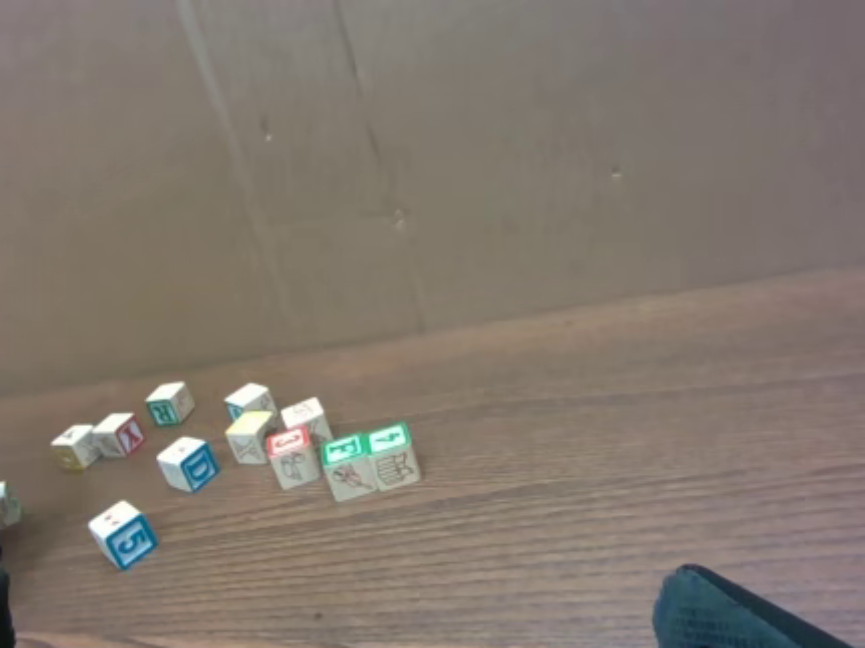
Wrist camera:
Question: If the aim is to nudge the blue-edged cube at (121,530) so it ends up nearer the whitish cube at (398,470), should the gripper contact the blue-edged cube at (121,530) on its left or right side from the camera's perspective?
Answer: left

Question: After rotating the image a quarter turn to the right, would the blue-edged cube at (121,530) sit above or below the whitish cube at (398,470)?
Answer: above

